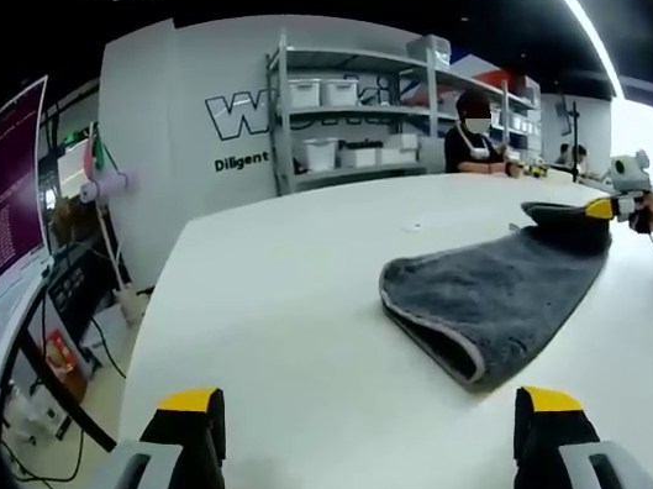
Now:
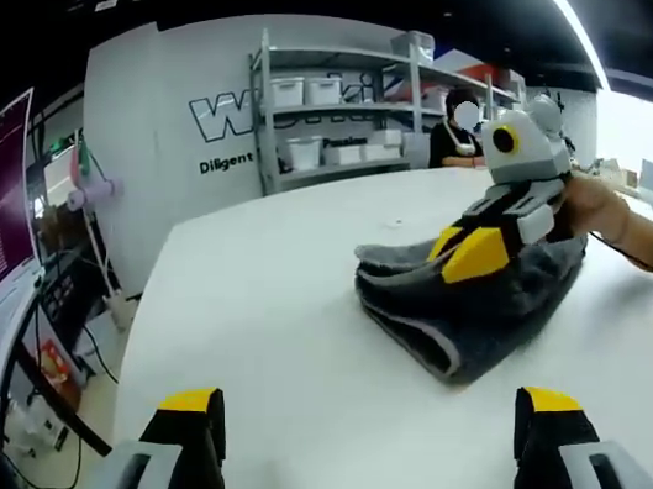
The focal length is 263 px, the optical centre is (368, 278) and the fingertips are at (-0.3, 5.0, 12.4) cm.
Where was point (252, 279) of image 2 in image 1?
[268, 278]
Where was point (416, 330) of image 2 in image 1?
[441, 335]
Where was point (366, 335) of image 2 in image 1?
[386, 339]
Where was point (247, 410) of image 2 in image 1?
[252, 408]
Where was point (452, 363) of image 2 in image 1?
[477, 369]
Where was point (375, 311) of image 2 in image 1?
[399, 316]
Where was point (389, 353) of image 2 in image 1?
[410, 358]
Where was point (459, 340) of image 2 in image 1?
[484, 345]
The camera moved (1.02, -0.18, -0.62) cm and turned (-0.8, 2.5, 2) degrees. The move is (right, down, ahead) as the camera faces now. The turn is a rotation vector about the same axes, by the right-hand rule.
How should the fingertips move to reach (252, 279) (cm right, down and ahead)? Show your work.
In image 1: (268, 278)
Lens distortion: small
Without the rotation = (268, 278) rotated by (0.8, -2.5, -2) degrees = (255, 278)
Shift in x = 255 - 252 = 3 px, too small to triangulate
Estimated depth ≈ 33.3 cm
Right of the camera ≈ -15.8 cm
Down from the camera ≈ 0.2 cm
From the fingertips = (right, down, depth) - fingertips = (-15.8, 0.2, 33.3) - (-0.3, 5.0, 12.4) = (-15.5, -4.8, 20.9) cm
Between the fingers? no
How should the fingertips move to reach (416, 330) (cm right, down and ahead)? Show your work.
In image 1: (441, 335)
Lens distortion: too large to triangulate
Estimated depth ≈ 21.3 cm
Right of the camera = (x - centre x) * depth / focal length = (416 - 368) * 21.3 / 263 = 3.9 cm
Down from the camera = (y - centre y) * depth / focal length = (330 - 278) * 21.3 / 263 = 4.2 cm
From the fingertips = (right, down, depth) - fingertips = (3.9, 4.2, 21.3) - (-0.3, 5.0, 12.4) = (4.2, -0.8, 8.9) cm
Between the fingers? no
